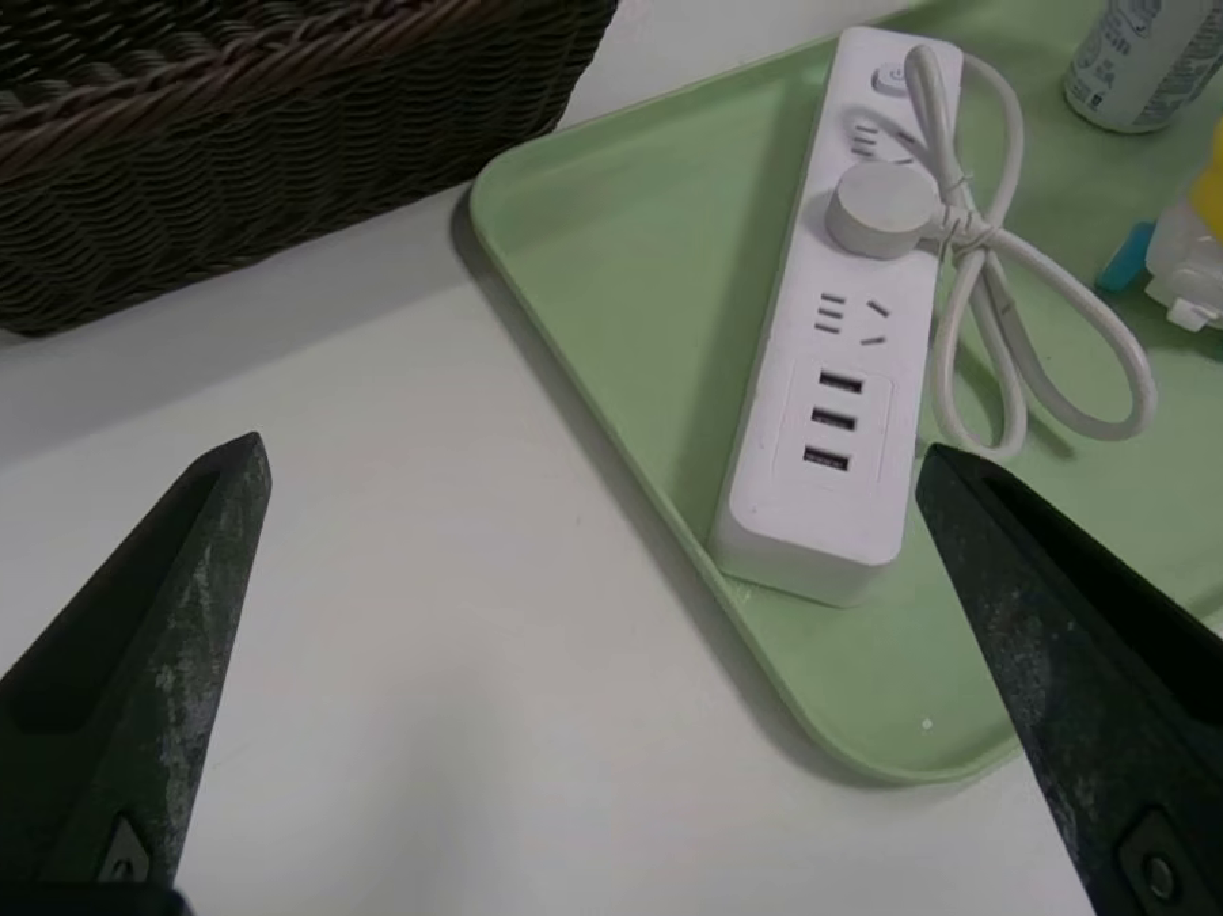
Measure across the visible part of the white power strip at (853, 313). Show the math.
Real span ~ 4.8 cm
Opposite edges: (776, 294), (929, 333)
Apparent span = sqrt((929 - 776)**2 + (333 - 294)**2) = 158 px
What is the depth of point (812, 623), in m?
0.255
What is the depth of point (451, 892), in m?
0.225
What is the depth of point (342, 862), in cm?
22.9
